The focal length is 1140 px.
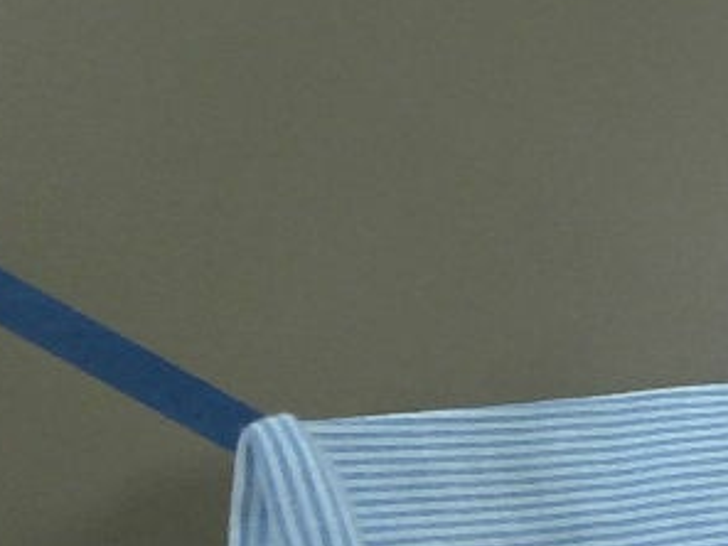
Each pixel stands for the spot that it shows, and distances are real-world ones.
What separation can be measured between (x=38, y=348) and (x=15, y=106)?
0.052 meters

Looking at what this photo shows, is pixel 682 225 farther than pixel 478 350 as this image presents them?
Yes

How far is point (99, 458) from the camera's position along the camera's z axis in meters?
0.217

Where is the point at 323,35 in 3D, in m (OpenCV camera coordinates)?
(-0.009, -0.054, 0.261)

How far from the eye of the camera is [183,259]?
235 millimetres

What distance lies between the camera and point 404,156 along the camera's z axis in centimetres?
25.7

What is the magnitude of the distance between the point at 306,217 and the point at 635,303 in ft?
0.254

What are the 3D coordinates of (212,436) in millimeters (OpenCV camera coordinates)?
(-30, 32, 224)

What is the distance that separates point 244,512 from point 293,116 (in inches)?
3.82

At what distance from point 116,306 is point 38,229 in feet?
0.073

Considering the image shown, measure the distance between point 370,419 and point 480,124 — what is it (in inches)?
3.02

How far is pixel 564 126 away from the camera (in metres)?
0.270

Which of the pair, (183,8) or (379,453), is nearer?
(379,453)

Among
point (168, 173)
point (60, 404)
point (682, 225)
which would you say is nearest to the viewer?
point (60, 404)

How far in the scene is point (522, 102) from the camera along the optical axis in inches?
10.61

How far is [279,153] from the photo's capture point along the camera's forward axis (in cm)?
24.9

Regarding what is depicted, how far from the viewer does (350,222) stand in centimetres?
24.8

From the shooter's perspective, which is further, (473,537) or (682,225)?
(682,225)

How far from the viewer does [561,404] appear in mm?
244

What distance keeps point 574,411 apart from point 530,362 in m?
0.014

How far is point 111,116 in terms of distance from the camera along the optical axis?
241 mm

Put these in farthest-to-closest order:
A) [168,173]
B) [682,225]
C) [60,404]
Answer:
[682,225] > [168,173] > [60,404]

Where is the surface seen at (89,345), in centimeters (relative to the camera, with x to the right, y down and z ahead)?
(-5.4, 1.4, 22.4)
